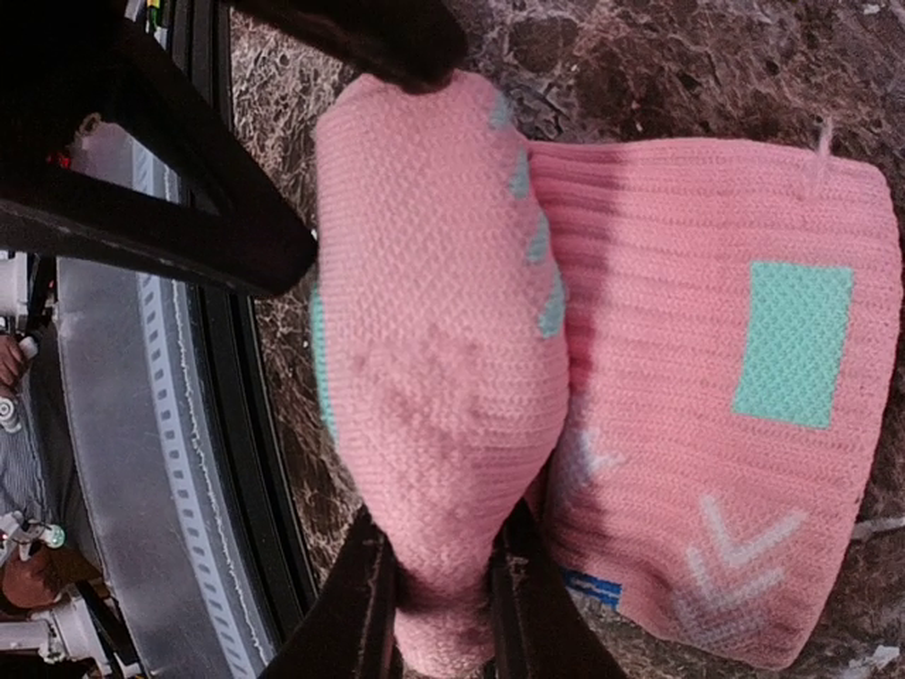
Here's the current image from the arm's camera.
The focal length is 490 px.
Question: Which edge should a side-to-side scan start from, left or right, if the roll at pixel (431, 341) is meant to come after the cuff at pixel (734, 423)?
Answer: right

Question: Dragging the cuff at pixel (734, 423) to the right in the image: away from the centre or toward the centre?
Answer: away from the centre

